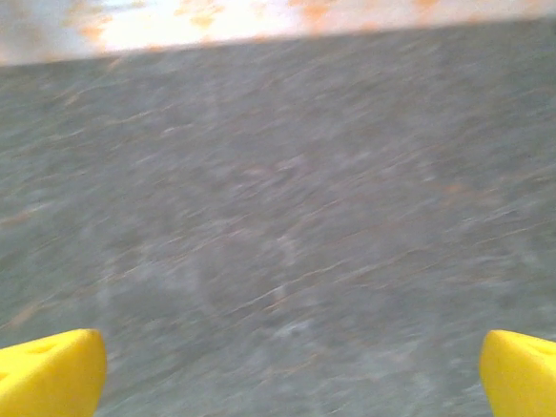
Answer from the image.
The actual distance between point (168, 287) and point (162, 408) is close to 0.084 meters.
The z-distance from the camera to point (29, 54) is 0.496 meters.
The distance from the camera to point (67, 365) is 0.083 meters.
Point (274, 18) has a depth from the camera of 0.476 meters.
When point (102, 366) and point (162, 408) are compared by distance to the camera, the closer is point (102, 366).
